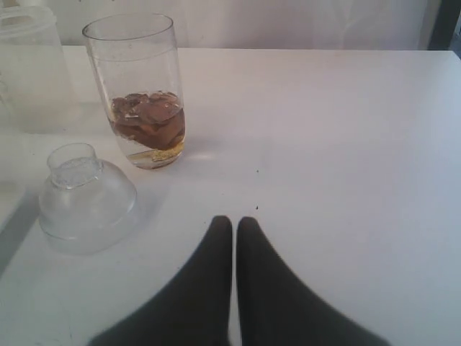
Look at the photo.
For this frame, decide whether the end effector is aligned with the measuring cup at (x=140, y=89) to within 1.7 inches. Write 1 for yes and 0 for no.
0
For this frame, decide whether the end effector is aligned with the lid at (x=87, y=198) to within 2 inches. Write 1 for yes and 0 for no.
0
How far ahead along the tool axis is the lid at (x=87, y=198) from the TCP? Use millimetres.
The lid at (x=87, y=198): 176 millimetres.
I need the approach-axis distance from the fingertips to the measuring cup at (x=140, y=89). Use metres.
About 0.245 metres, forward only.
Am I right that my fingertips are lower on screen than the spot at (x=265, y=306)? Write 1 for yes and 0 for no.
0.
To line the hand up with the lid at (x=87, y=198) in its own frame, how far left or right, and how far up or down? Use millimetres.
The gripper should go 121 millimetres left and 65 millimetres down.
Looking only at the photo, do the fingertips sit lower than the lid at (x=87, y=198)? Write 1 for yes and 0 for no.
1.
